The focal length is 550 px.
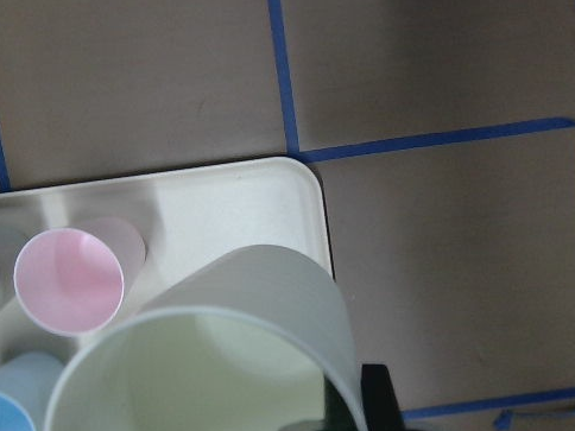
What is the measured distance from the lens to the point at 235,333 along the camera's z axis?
0.673 feet

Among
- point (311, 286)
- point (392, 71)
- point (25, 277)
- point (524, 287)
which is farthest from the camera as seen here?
point (524, 287)

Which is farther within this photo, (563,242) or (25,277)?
(563,242)

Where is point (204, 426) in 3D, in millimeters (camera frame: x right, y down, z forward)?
(-28, 72, 192)

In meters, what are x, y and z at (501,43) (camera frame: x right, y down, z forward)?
(0.170, -0.137, 0.424)

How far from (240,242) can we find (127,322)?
0.329m

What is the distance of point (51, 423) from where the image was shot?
136 millimetres

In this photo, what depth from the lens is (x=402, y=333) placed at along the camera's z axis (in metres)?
0.480

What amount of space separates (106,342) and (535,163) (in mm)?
393

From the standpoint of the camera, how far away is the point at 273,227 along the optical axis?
46.4cm

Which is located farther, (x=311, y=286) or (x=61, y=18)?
(x=61, y=18)

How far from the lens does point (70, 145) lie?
46.0 cm

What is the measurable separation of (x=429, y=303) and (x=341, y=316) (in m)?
0.311

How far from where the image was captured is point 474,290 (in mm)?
469

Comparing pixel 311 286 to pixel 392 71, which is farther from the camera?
pixel 392 71

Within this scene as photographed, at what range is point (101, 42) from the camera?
441mm

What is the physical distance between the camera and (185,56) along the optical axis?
44.0cm

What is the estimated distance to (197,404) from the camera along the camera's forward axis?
19.6 centimetres

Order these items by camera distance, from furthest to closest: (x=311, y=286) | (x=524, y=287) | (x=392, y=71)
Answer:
(x=524, y=287), (x=392, y=71), (x=311, y=286)

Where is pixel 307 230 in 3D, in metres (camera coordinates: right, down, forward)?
(0.017, 0.013, 0.462)

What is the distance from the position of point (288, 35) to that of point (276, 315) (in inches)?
13.36

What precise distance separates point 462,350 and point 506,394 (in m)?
0.059

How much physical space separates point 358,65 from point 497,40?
0.366 ft
